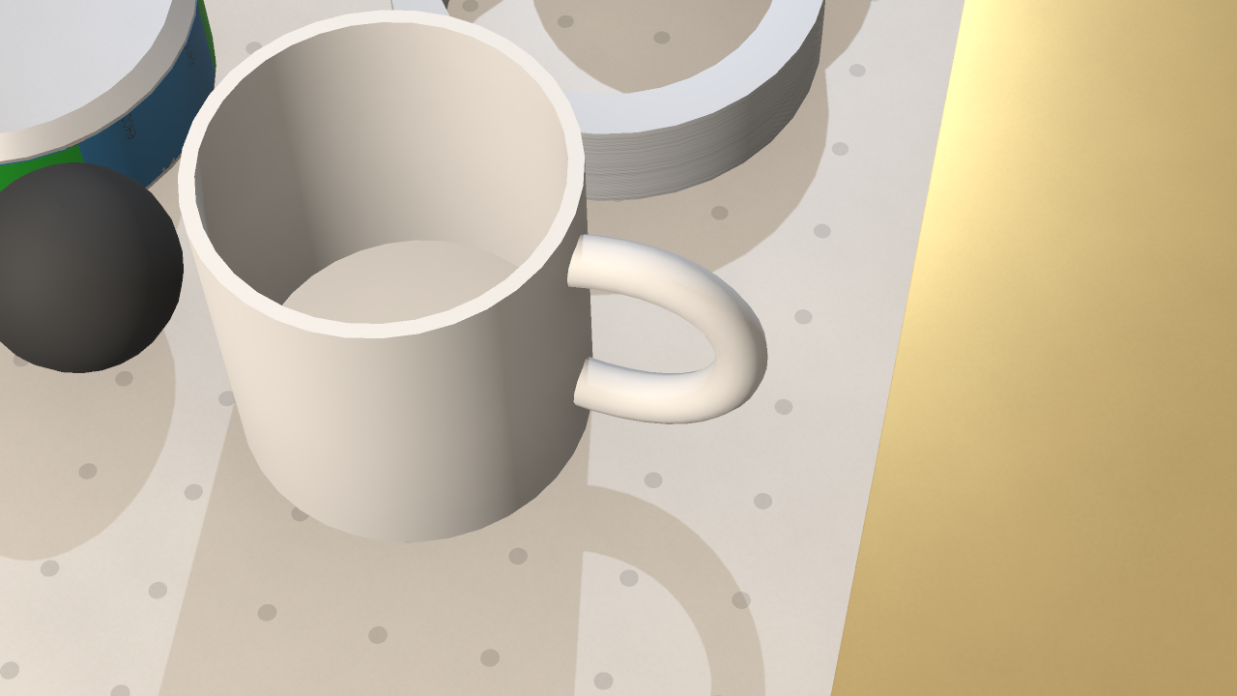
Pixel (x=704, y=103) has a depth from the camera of 50 cm.
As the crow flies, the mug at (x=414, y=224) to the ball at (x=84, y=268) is 7 cm.
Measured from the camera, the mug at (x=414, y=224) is 50 cm away.
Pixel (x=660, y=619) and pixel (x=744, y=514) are 3 cm apart.
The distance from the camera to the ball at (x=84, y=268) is 46 cm.
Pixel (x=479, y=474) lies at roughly 46 cm from the camera.
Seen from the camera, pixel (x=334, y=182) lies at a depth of 48 cm.
